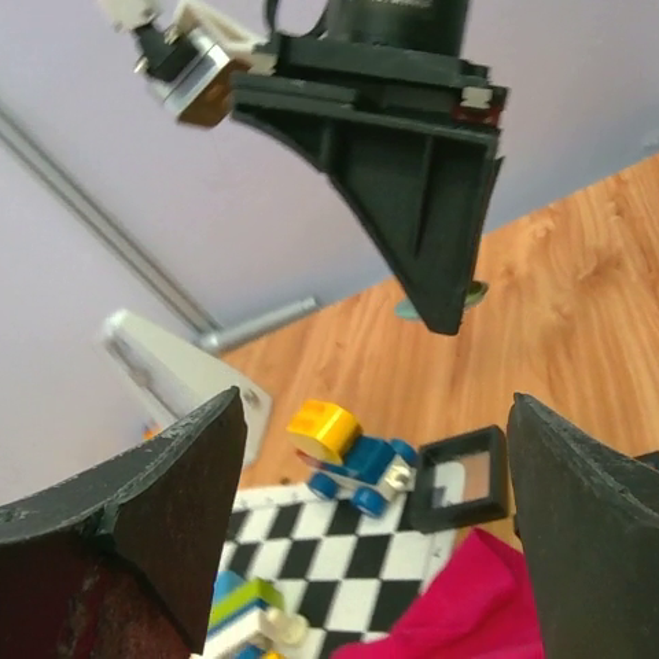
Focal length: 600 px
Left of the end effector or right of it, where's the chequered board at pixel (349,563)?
left

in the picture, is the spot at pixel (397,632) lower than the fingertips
yes

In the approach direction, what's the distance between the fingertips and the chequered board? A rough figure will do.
7 centimeters

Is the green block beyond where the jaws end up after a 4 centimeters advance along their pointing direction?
yes

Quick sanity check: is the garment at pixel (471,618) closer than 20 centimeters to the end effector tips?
no

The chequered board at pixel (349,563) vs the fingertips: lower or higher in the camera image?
lower

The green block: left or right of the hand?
left

